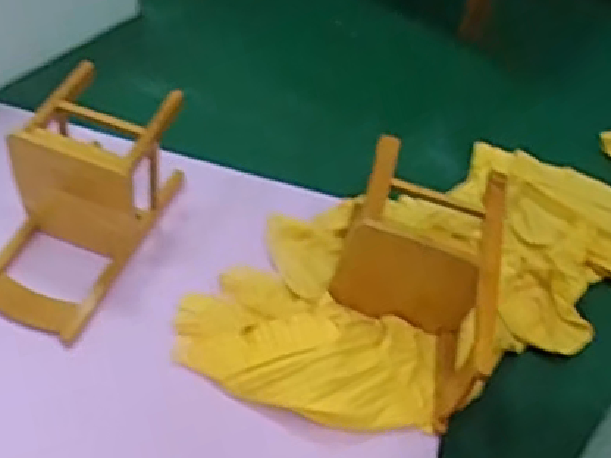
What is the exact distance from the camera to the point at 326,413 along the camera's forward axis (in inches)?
60.76

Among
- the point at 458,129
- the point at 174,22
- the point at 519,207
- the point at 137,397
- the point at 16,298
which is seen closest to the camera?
the point at 137,397

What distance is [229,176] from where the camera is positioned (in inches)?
76.94

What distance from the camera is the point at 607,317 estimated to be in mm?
1891

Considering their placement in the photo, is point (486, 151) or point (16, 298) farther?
point (486, 151)

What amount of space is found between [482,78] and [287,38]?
1.936ft

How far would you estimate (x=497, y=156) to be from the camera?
213.3 centimetres

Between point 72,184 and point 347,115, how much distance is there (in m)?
0.96

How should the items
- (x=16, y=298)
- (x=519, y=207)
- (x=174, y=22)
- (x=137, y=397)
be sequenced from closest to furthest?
(x=137, y=397), (x=16, y=298), (x=519, y=207), (x=174, y=22)

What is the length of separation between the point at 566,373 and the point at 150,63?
1467 millimetres

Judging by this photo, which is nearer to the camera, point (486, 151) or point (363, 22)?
point (486, 151)

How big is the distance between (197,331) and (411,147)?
2.998ft

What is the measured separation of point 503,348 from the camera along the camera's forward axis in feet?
5.77

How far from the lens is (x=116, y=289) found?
1.70 meters

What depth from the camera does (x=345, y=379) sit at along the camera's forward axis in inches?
60.94

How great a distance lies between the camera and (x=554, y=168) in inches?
84.57

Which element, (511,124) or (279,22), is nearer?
(511,124)

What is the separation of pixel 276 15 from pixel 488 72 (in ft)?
2.20

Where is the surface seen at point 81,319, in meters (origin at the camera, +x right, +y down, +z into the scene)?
(-0.456, 0.184, 1.669)

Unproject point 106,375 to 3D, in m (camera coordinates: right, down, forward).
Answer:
(-0.374, 0.275, 1.542)

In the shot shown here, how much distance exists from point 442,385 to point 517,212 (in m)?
0.55

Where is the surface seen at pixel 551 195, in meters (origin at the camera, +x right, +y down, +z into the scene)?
(0.614, -0.083, 2.104)

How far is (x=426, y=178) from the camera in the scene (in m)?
2.24
